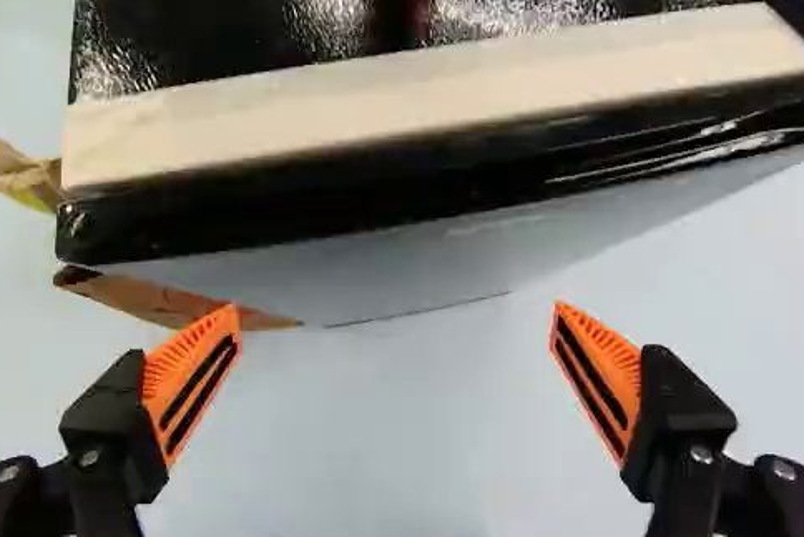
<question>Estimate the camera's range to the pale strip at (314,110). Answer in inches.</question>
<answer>around 8.5 inches</answer>
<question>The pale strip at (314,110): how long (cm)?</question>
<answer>around 42.6 centimeters</answer>
